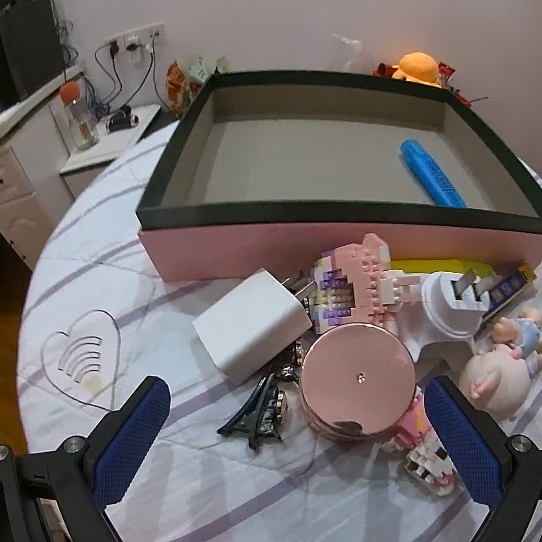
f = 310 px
- Which image half, right or left, should the arm drop a lid in so it is on the other side from the blue tube? Format: JSON
- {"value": "left"}
- Sliding the camera sideways to centre the blue tube, which way should it move, left or right? Format: JSON
- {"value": "right"}
- Measuring in pixels up from the bottom edge of the photo, is the blue tube at a greater height than the white charger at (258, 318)? Format: JSON
- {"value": "yes"}
- If you set aside whichever of the white charger and the blue tube is farther from the camera, is the blue tube what remains? Format: JSON
- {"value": "no"}
